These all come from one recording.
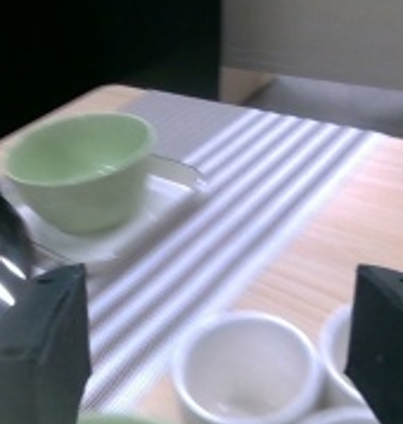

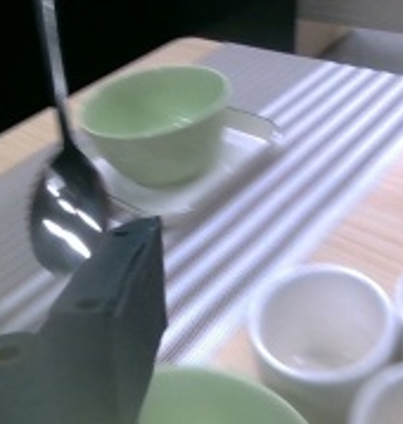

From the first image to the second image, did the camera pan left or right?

left

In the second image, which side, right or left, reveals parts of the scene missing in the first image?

left

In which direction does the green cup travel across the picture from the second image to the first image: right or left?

left

